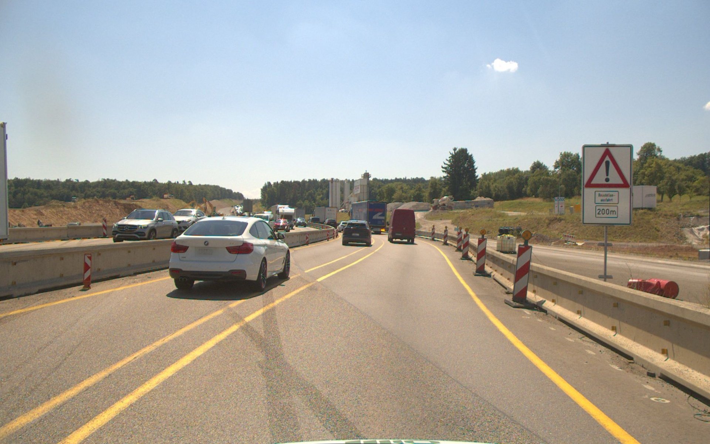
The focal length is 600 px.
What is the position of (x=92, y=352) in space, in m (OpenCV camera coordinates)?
(-2.95, 1.40, 6.56)

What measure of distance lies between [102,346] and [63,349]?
42cm

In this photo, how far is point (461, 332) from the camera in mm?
8525

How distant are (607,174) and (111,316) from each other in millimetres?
12382

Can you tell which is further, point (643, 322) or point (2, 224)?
point (2, 224)

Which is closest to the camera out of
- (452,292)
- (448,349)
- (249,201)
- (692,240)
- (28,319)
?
(448,349)

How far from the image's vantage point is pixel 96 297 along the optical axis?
1084 centimetres

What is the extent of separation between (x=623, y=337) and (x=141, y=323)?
649cm

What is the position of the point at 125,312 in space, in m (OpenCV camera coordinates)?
(-3.66, 1.39, 9.29)

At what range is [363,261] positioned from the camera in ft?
77.0

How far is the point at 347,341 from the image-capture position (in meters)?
7.54

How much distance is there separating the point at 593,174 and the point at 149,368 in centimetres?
1291

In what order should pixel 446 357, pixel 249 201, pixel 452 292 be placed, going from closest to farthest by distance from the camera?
pixel 446 357
pixel 452 292
pixel 249 201

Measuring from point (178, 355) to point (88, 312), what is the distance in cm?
362

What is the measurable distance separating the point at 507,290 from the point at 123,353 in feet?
33.4

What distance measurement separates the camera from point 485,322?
9.49 meters

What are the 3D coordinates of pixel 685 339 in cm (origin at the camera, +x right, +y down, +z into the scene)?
(339, 120, 623)

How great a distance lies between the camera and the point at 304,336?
7786 mm

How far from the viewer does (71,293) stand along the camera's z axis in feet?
36.9

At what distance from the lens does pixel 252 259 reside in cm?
1137

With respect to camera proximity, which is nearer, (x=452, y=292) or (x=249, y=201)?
(x=452, y=292)

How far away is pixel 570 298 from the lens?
33.4 feet

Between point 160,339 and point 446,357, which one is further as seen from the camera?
point 160,339
